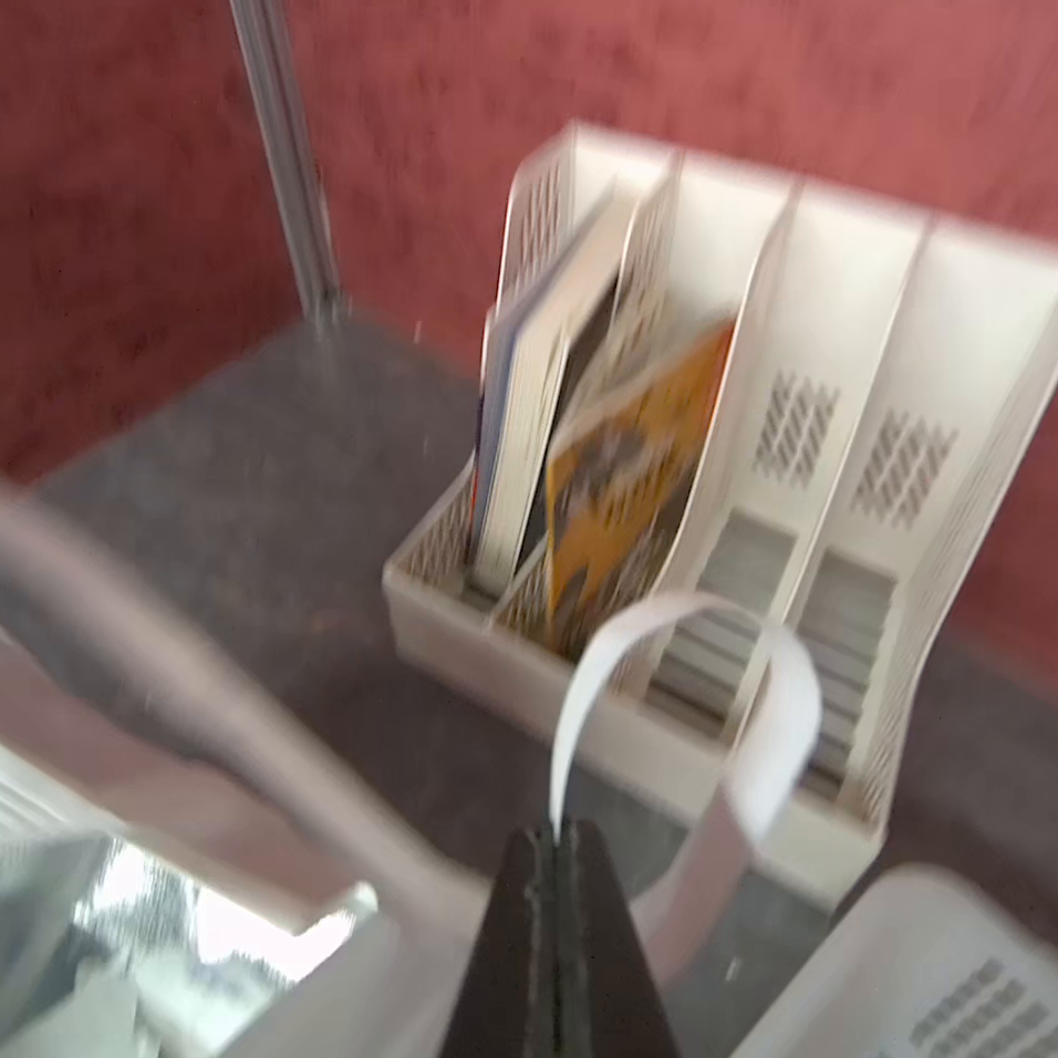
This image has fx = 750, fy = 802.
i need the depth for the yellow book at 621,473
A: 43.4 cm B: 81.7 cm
A: 43.4 cm
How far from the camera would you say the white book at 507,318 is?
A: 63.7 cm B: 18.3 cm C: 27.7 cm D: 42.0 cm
D: 42.0 cm
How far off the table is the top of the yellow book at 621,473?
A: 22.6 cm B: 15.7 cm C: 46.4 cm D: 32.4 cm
A: 22.6 cm
